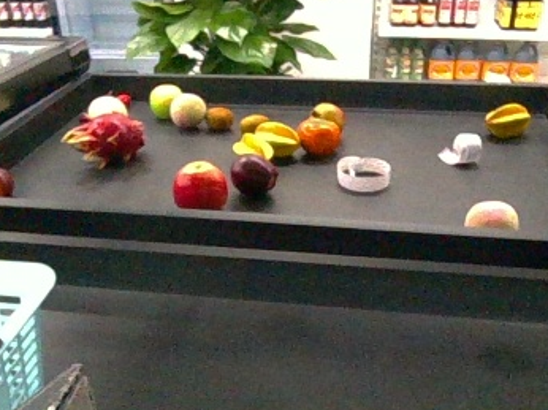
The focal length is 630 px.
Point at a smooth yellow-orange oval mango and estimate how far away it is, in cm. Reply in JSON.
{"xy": [507, 121], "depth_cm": 133.0}
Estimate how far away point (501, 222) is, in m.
0.96
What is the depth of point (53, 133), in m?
1.41
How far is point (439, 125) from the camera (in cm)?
141.5
